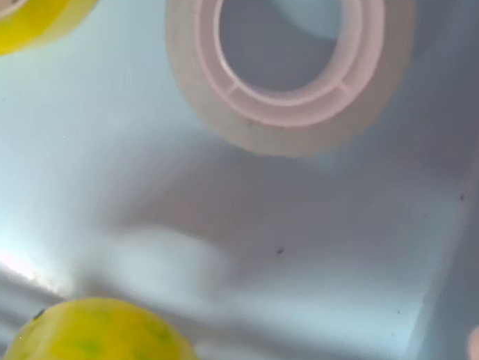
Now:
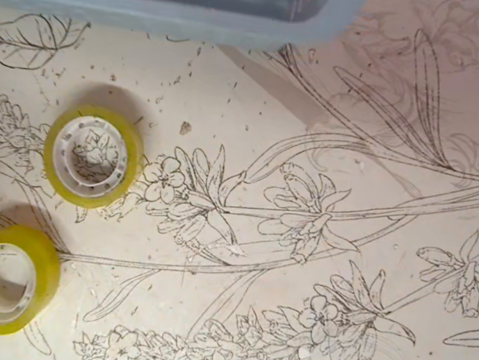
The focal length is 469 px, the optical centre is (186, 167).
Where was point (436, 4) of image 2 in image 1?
out of view
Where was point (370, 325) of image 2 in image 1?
out of view
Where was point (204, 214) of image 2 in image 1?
out of view
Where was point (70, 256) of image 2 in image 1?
out of view
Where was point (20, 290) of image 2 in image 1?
out of view
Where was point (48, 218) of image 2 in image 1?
out of view
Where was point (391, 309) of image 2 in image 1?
out of view
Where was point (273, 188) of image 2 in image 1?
out of view
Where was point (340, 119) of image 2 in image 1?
out of view
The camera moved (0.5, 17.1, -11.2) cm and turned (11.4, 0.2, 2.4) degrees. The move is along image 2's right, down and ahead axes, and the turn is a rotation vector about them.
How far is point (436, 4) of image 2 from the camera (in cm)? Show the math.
In image 1: out of view, so can't triangulate
Depth ~ 22.1 cm
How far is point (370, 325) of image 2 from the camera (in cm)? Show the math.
In image 1: out of view, so can't triangulate
Depth ~ 23.3 cm
